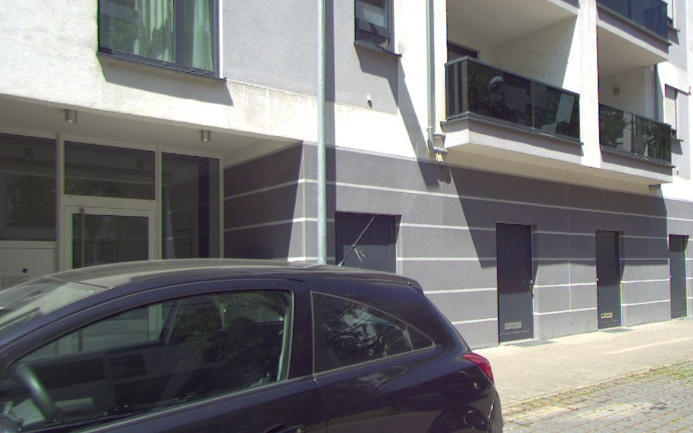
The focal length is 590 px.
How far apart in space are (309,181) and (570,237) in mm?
6136

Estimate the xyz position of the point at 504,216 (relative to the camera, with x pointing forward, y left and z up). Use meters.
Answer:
(10.43, -2.83, -0.01)

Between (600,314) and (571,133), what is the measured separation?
3960 mm

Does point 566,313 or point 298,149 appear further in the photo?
point 566,313

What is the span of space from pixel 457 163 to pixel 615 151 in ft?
13.8

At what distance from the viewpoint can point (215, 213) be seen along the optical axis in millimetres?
10615

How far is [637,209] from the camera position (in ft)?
43.5

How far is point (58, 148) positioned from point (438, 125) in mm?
5588

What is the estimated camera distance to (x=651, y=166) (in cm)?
1269

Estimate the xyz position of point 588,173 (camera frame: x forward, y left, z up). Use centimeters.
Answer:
(1214, -509, 88)

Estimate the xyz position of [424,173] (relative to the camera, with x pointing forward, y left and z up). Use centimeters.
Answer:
(936, -125, 66)

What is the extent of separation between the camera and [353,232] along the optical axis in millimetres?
8632

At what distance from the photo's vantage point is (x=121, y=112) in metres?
6.90

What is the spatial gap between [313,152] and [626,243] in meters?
8.42

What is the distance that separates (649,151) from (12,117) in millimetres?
12857

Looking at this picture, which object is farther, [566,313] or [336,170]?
[566,313]

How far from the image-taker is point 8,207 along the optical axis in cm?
1136

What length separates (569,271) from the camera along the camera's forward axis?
37.8 ft

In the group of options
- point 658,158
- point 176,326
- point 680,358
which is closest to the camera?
point 176,326

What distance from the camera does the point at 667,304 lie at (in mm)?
13850

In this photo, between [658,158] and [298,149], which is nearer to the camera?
[298,149]

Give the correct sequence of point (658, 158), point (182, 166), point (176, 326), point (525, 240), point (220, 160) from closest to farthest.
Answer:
point (176, 326) < point (220, 160) < point (525, 240) < point (182, 166) < point (658, 158)

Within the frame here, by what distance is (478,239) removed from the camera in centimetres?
1000
